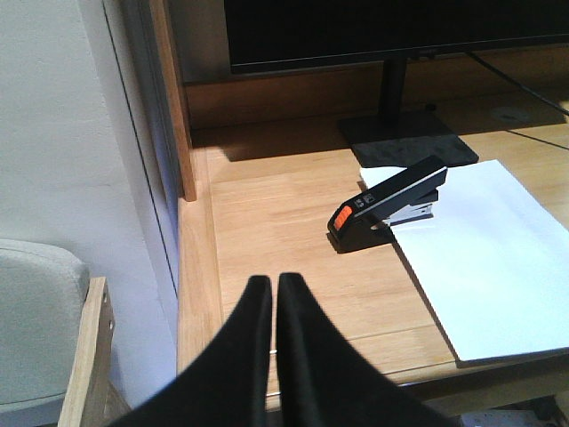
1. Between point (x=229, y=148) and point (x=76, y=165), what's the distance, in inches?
10.0 in
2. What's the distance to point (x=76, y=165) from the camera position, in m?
0.531 m
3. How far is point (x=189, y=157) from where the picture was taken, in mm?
568 mm
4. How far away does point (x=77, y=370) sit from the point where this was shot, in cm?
46.0 cm
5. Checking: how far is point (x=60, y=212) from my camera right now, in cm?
56.4 cm
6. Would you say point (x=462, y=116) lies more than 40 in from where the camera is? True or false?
false
